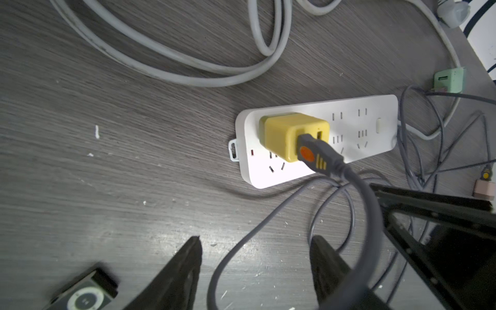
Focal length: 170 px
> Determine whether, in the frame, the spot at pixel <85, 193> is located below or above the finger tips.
Above.
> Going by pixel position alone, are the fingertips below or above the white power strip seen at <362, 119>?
Below.
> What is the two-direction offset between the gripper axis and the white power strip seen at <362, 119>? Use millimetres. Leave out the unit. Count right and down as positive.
(135, -22)
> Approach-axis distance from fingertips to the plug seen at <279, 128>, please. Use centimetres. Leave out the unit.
5
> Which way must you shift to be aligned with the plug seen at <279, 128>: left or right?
right
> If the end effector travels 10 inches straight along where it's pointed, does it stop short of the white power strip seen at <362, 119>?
No.
